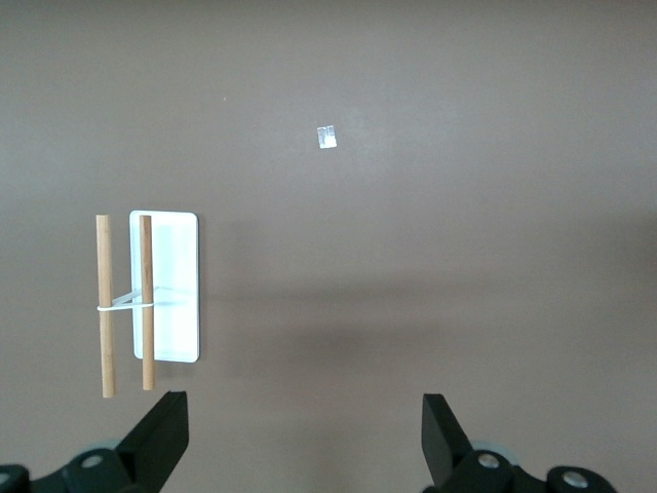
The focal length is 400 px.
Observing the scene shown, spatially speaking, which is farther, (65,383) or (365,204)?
(65,383)

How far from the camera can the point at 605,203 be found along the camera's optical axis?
1.872ft

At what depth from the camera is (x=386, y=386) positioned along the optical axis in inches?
24.72

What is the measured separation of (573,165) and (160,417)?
24.42 inches

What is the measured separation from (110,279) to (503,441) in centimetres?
62.5

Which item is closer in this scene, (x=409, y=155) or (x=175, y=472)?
(x=409, y=155)

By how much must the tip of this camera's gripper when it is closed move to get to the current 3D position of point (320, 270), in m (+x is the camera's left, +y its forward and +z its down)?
(0.006, 0.445, -0.032)

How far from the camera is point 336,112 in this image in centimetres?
57.7

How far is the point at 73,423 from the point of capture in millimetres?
672

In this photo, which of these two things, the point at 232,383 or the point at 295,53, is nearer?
the point at 295,53

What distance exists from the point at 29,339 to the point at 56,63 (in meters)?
0.443

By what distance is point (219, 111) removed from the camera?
1.926 feet

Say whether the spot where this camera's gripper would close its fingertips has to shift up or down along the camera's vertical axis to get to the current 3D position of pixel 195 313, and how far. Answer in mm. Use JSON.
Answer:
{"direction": "down", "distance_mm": 36}

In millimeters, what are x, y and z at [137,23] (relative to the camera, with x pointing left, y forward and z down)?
(285, 578, -334)

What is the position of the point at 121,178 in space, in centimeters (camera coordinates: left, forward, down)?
(32.4, 61.0, -11.2)

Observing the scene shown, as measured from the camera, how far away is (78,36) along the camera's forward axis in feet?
1.920

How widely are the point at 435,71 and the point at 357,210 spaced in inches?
8.84

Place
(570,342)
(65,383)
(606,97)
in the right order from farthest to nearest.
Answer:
(65,383) → (570,342) → (606,97)

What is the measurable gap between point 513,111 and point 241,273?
0.465 m

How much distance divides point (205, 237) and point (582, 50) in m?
0.603

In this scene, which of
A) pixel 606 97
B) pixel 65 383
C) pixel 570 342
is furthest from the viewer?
pixel 65 383

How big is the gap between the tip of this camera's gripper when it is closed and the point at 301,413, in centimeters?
52.1

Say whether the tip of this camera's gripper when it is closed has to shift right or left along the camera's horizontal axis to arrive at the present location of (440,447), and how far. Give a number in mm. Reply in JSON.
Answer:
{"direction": "right", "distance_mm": 44}

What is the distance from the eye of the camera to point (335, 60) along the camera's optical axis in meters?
0.568

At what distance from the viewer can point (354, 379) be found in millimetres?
630

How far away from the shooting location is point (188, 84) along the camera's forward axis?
1.919 feet

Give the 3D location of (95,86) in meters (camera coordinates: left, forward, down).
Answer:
(0.355, 0.594, -0.247)
